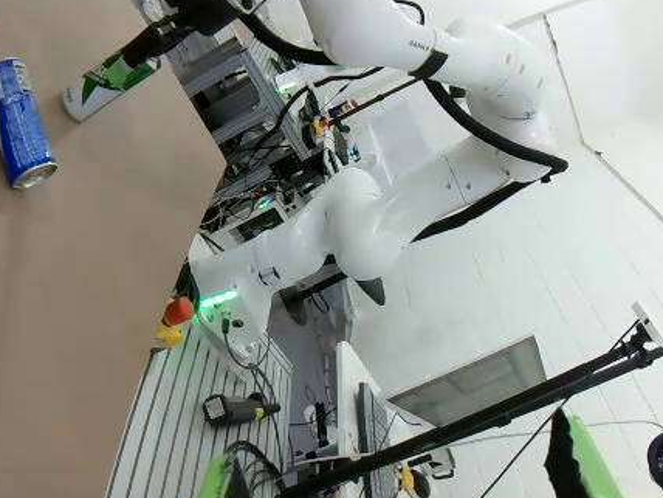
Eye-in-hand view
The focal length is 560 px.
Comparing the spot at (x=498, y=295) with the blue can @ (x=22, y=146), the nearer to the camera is the blue can @ (x=22, y=146).
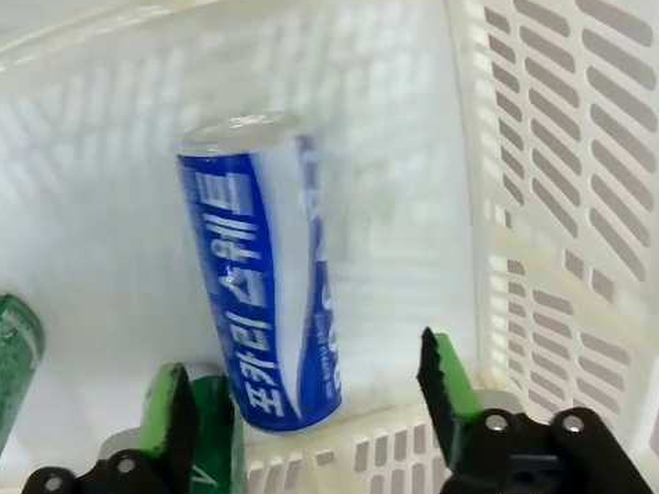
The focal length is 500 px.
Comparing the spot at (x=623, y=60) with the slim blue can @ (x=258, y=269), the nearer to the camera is the spot at (x=623, y=60).
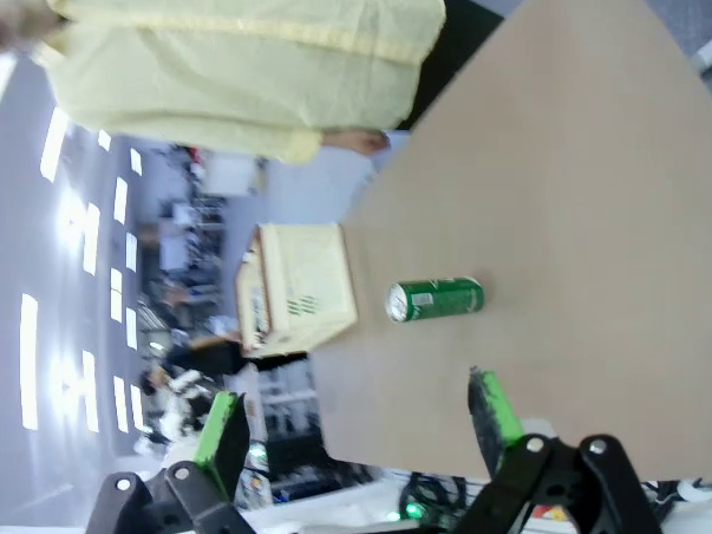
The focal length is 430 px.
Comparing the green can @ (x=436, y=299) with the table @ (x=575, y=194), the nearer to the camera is the table.
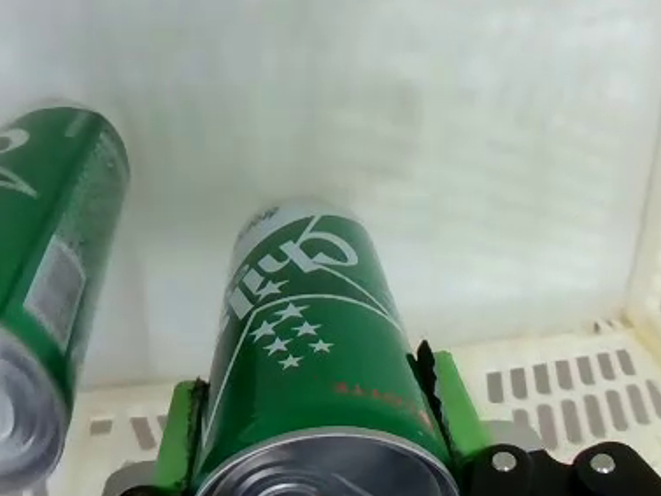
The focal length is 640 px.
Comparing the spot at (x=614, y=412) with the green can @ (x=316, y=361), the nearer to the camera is the green can @ (x=316, y=361).
